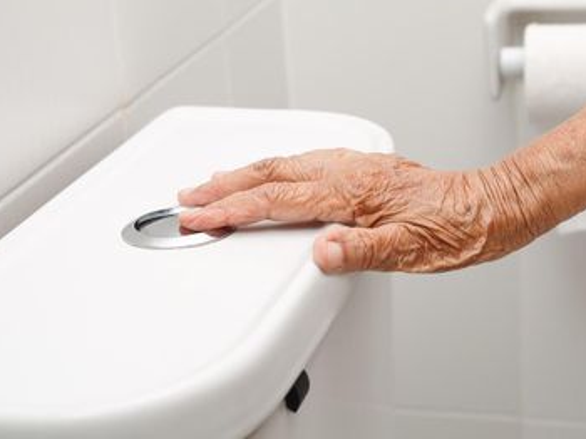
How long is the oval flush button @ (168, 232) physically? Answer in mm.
56 mm.
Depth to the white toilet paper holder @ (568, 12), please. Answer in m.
1.395 m.
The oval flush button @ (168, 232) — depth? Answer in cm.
93.5 cm.
